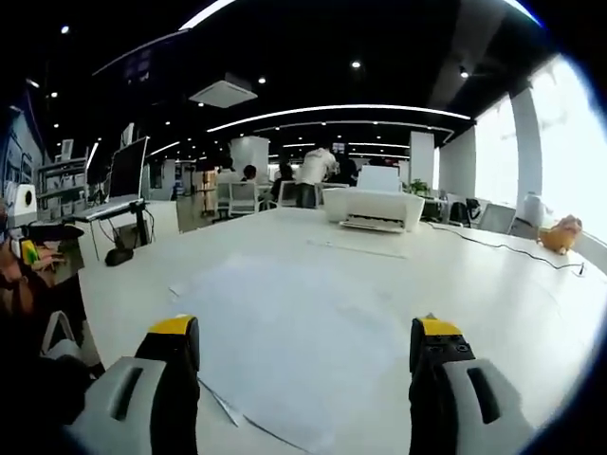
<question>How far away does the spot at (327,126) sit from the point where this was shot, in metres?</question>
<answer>~5.17 meters.</answer>
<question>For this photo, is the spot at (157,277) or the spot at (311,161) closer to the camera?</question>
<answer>The spot at (157,277).</answer>
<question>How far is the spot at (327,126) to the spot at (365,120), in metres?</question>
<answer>~1.12 meters.</answer>
